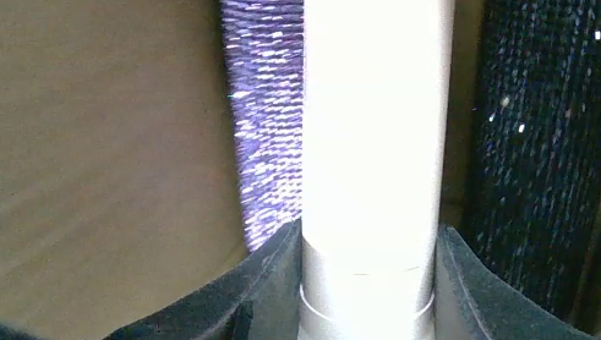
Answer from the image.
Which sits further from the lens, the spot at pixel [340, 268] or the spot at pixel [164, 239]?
The spot at pixel [164, 239].

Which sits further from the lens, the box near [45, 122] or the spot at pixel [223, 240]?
The spot at pixel [223, 240].

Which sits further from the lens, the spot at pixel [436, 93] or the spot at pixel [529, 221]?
The spot at pixel [529, 221].

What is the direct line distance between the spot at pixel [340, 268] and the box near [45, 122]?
69 mm.

